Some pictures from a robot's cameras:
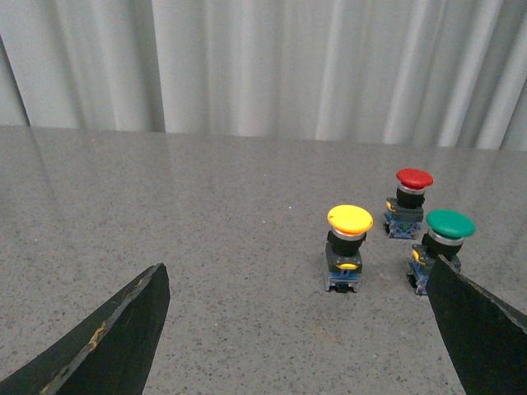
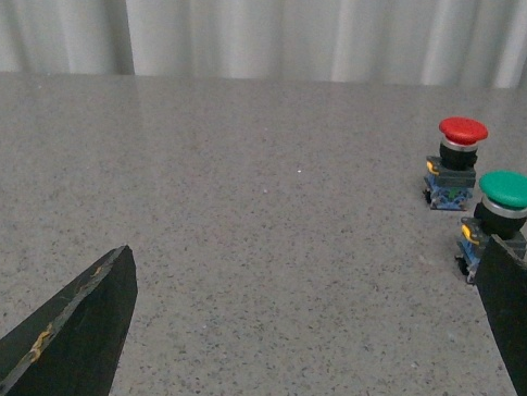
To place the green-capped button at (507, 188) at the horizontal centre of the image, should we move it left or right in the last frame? Left.
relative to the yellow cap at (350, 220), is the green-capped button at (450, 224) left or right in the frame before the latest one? Right.
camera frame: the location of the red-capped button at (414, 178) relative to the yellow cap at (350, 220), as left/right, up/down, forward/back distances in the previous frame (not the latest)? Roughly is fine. Right: 3 inches, then up: 2 inches, then forward: 3 inches.
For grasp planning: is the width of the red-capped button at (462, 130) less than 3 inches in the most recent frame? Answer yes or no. Yes.
